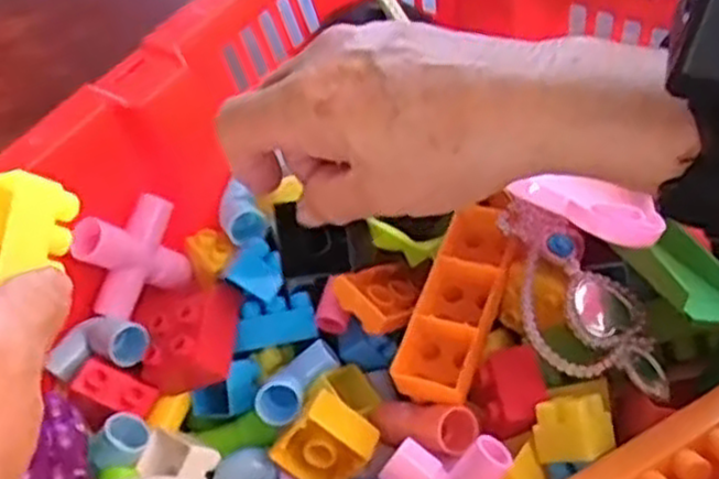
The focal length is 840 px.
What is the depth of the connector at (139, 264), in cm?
37.7
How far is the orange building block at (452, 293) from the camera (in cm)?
35.8
